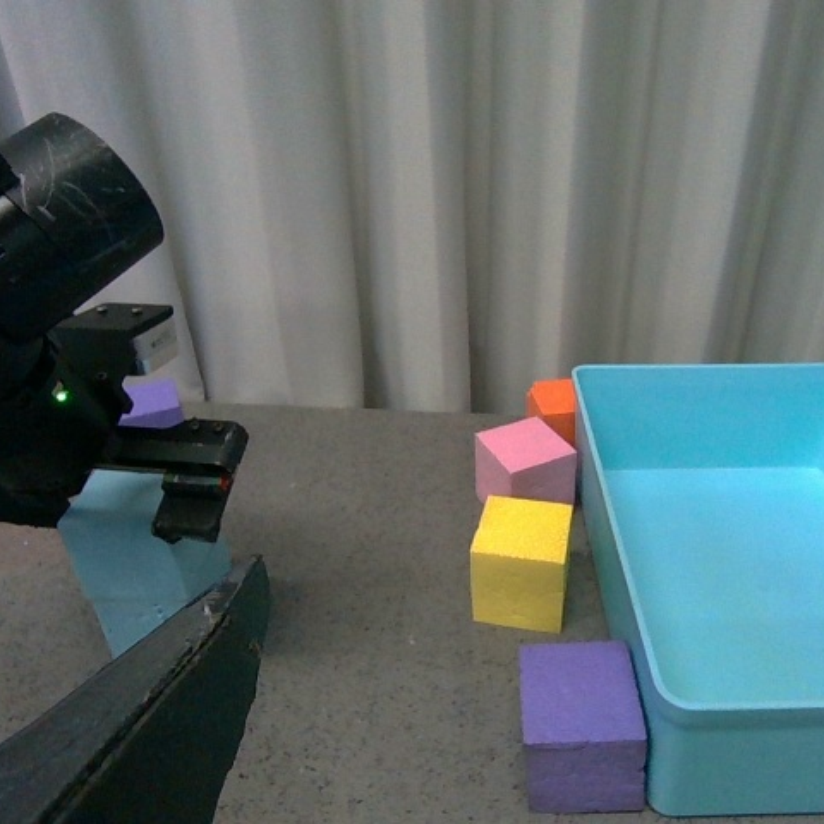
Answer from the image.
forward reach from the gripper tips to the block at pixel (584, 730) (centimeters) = 13.0
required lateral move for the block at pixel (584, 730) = right
